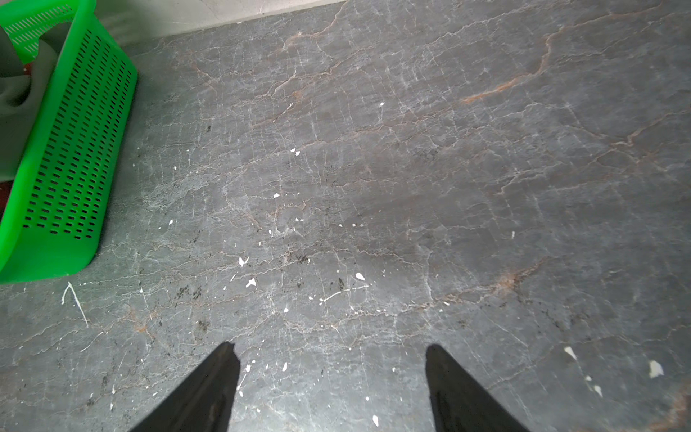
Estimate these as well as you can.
Prompt: The green perforated plastic basket @ <51, 224>, relative to the gripper: left side or right side?
Response: left

Prompt: Ignoring left-right and up-down, how far ahead of the fingers along the approach axis is the green perforated plastic basket @ <51, 224>? [metres]
Response: 0.157

